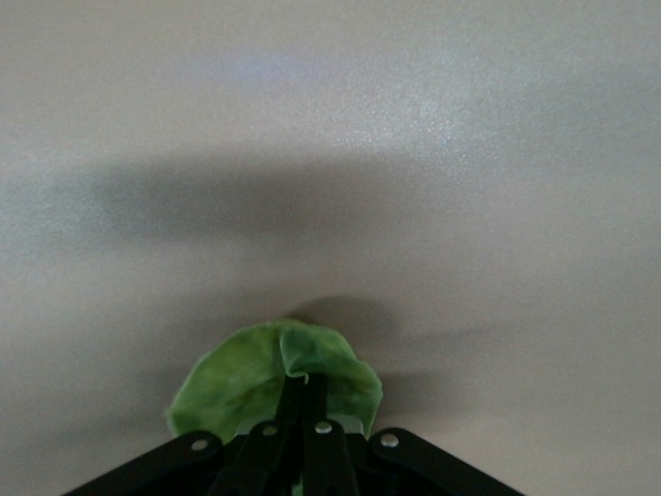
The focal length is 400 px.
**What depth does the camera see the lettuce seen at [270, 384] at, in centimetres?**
~14.5 cm

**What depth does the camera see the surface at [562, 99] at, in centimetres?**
~13.1 cm

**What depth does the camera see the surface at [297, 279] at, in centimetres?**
~14.5 cm

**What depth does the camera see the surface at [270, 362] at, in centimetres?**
~14.4 cm

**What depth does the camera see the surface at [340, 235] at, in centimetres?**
~14.2 cm

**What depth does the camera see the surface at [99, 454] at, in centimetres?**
~16.2 cm

